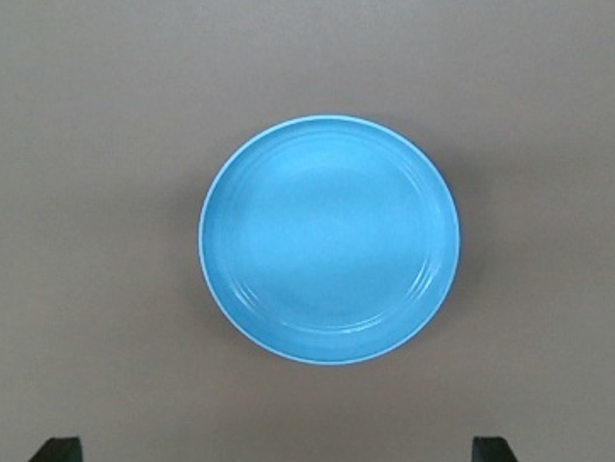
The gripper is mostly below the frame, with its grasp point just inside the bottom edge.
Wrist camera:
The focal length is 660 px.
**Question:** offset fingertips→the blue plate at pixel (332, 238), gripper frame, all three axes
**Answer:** 18 mm to the right, 3 mm up and 355 mm forward, gripper frame.

